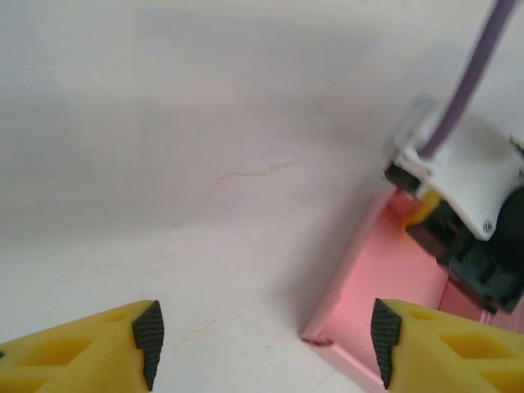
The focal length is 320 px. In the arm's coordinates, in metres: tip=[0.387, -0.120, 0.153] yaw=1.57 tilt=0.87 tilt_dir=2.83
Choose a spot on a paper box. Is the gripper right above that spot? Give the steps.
Paper box: at (384, 278)
Going straight down, the gripper lands at: (197, 319)
Error right in the image ≈ 0.155 m
Error up in the image ≈ 0.031 m
Image right, in the arm's axes = (cos(yaw), sin(yaw)) = (cos(1.57), sin(1.57)) = (0.001, 1.000)
Image up, in the arm's axes = (-sin(yaw), cos(yaw)) = (-1.000, 0.001)
Move = error right × image right + error up × image up = 0.155 × (0.001, 1.000) + 0.031 × (-1.000, 0.001) = (-0.031, 0.155) m
New position = tip + move = (0.387, -0.120) + (-0.031, 0.155) = (0.356, 0.035) m
Length of the move = √((-0.031)² + 0.155²) = 0.158 m
Lined up (within 0.02 m)? 0.158 ≥ 0.02, so no
